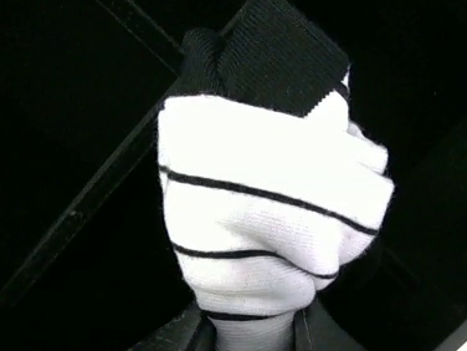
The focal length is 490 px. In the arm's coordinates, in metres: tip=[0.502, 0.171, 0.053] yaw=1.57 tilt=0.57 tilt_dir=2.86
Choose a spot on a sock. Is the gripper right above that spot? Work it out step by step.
Sock: at (277, 189)
Spot straight below the gripper: (261, 288)
Offset right in the image ≈ -0.001 m
Offset up in the image ≈ 0.040 m
Image right, in the arm's axes = (cos(yaw), sin(yaw)) = (cos(1.57), sin(1.57)) = (0.001, 1.000)
Image up, in the arm's axes = (-sin(yaw), cos(yaw)) = (-1.000, 0.001)
Move = offset right · image right + offset up · image up = -0.001 · (0.001, 1.000) + 0.040 · (-1.000, 0.001) = (-0.040, -0.001) m
Goal = tip + move = (0.502, 0.171) + (-0.040, -0.001) = (0.462, 0.170) m
Length of the move = √((-0.040)² + (-0.001)²) = 0.040 m
Lined up (within 0.02 m)? 0.040 ≥ 0.02, so no
